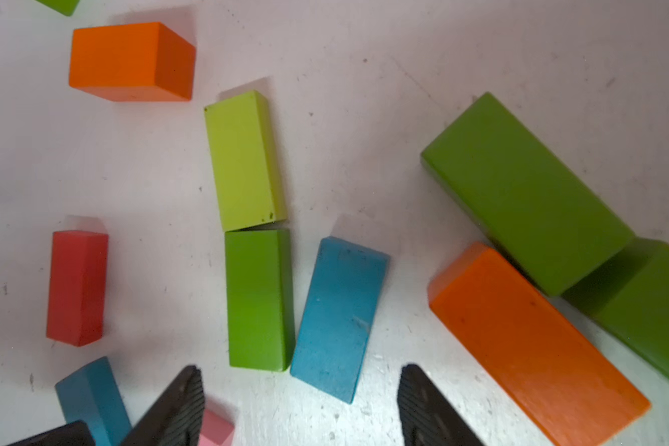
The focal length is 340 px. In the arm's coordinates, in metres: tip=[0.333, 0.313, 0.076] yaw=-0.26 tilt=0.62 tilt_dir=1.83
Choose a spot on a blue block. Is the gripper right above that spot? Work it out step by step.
Blue block: at (339, 317)
Going straight down, the gripper lands at: (348, 326)
Offset right in the image ≈ -0.004 m
Offset up in the image ≈ 0.003 m
Image right, in the arm's axes = (cos(yaw), sin(yaw)) = (cos(-0.26), sin(-0.26)) = (0.966, -0.257)
Image up, in the arm's axes = (-sin(yaw), cos(yaw)) = (0.257, 0.966)
Move = offset right * image right + offset up * image up = -0.004 * (0.966, -0.257) + 0.003 * (0.257, 0.966) = (-0.003, 0.004) m
Goal = tip + move = (0.333, 0.313) + (-0.003, 0.004) = (0.330, 0.317) m
Length of the move = sqrt((-0.003)^2 + 0.004^2) = 0.005 m
Lined up (within 0.02 m)? 0.005 < 0.02, so yes
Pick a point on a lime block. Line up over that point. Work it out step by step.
Lime block: at (245, 162)
Going straight down, the gripper lands at: (348, 326)
Offset right in the image ≈ -0.049 m
Offset up in the image ≈ 0.068 m
Image right, in the arm's axes = (cos(yaw), sin(yaw)) = (cos(-0.26), sin(-0.26)) = (0.966, -0.257)
Image up, in the arm's axes = (-sin(yaw), cos(yaw)) = (0.257, 0.966)
Move = offset right * image right + offset up * image up = -0.049 * (0.966, -0.257) + 0.068 * (0.257, 0.966) = (-0.030, 0.078) m
Goal = tip + move = (0.333, 0.313) + (-0.030, 0.078) = (0.303, 0.391) m
Length of the move = sqrt((-0.030)^2 + 0.078^2) = 0.084 m
Lined up to begin with (within 0.02 m)? 0.084 >= 0.02, so no
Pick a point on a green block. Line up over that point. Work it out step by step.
Green block: at (259, 301)
Going straight down, the gripper lands at: (348, 326)
Offset right in the image ≈ -0.041 m
Offset up in the image ≈ 0.007 m
Image right, in the arm's axes = (cos(yaw), sin(yaw)) = (cos(-0.26), sin(-0.26)) = (0.966, -0.257)
Image up, in the arm's axes = (-sin(yaw), cos(yaw)) = (0.257, 0.966)
Move = offset right * image right + offset up * image up = -0.041 * (0.966, -0.257) + 0.007 * (0.257, 0.966) = (-0.038, 0.017) m
Goal = tip + move = (0.333, 0.313) + (-0.038, 0.017) = (0.295, 0.330) m
Length of the move = sqrt((-0.038)^2 + 0.017^2) = 0.042 m
Lined up to begin with (within 0.02 m)? 0.042 >= 0.02, so no
